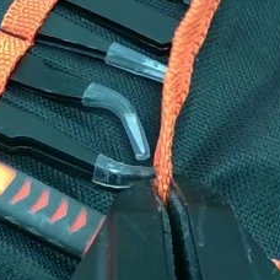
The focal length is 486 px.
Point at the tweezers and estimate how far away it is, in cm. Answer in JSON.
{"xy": [110, 60], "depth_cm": 12.3}
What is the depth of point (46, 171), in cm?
11.0
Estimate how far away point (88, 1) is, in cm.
13.2
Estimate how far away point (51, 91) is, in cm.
11.8
